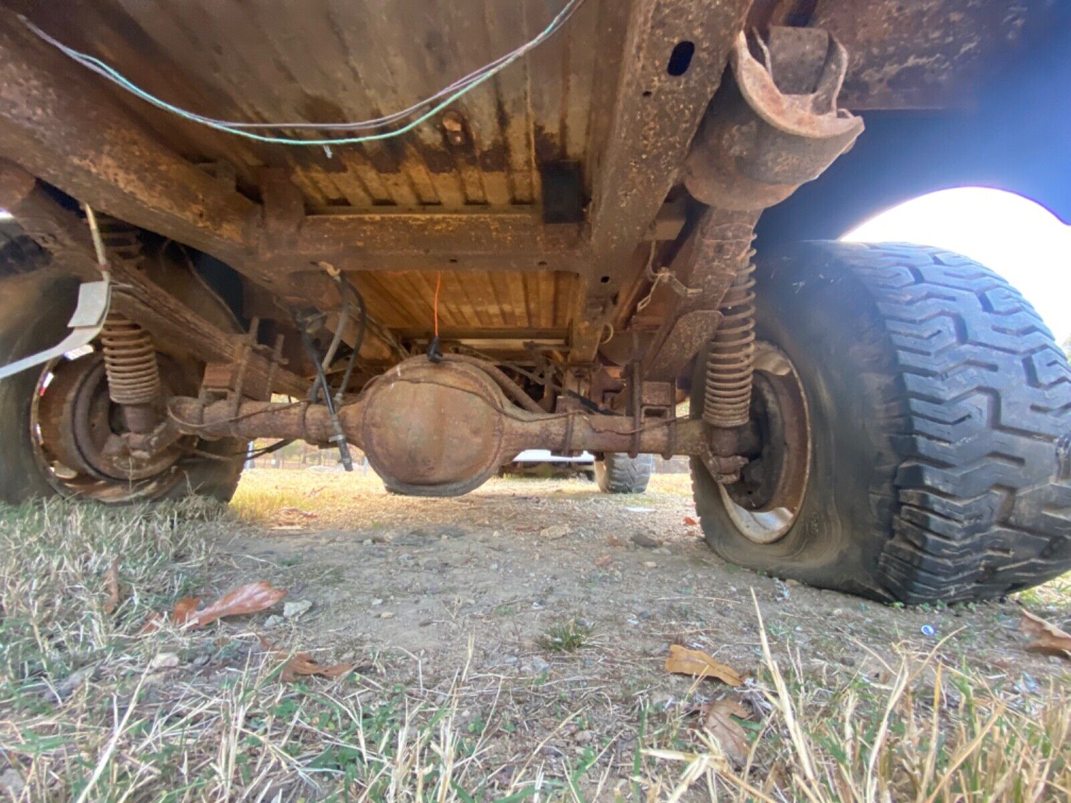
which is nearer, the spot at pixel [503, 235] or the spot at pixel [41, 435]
spot at pixel [503, 235]
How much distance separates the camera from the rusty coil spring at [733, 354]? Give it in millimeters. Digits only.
1113
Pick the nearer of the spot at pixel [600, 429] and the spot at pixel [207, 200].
spot at pixel [207, 200]
